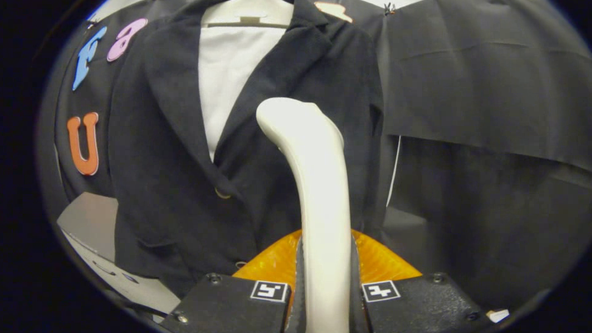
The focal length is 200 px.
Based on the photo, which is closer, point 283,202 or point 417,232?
point 283,202

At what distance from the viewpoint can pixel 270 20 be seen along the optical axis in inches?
7.83

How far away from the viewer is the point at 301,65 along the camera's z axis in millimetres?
200

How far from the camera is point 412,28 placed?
51.7cm

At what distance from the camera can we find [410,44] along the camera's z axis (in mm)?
560

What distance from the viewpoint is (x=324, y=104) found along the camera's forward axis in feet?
0.740

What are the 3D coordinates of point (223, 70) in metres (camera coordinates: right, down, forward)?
(-0.095, -0.129, 0.200)

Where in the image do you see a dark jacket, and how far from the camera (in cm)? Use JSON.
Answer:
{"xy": [190, 144], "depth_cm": 17.6}

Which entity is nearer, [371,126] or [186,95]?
[186,95]

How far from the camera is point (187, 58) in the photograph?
0.553ft

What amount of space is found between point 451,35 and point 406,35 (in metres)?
0.249

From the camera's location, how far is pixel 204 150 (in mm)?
188

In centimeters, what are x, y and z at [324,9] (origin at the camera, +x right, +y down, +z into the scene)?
(8.4, -79.9, 58.7)

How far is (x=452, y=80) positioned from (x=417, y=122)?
0.234 metres

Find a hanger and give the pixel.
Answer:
(251, 7)

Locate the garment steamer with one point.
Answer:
(318, 187)

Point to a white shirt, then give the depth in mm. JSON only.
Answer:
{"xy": [230, 65], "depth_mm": 200}

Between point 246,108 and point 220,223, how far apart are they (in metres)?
0.155

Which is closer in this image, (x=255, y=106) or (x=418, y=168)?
(x=255, y=106)

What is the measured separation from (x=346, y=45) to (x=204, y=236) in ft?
1.121

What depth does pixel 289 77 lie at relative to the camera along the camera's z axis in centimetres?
20.1
